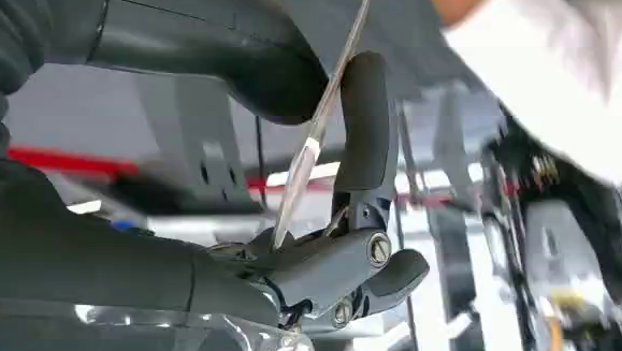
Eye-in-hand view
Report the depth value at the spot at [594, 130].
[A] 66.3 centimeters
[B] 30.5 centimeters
A
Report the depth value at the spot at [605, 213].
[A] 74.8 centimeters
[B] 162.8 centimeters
B
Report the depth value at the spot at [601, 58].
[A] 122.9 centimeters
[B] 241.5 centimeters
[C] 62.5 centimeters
C
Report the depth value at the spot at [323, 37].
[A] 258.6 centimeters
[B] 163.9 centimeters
A
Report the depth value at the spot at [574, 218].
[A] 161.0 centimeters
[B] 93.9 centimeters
A
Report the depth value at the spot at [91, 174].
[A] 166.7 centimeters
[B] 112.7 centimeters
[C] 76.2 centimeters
B
